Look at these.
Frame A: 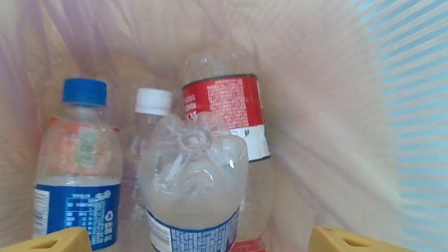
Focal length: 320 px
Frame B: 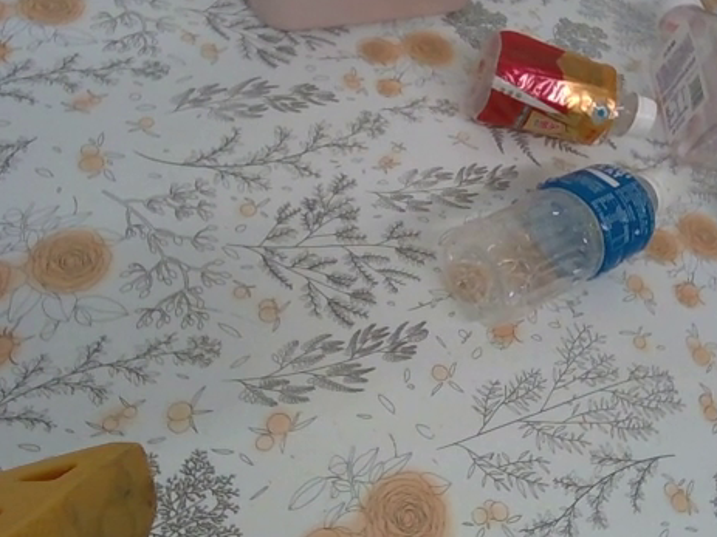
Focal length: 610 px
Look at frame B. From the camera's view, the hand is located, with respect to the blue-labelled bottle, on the left.
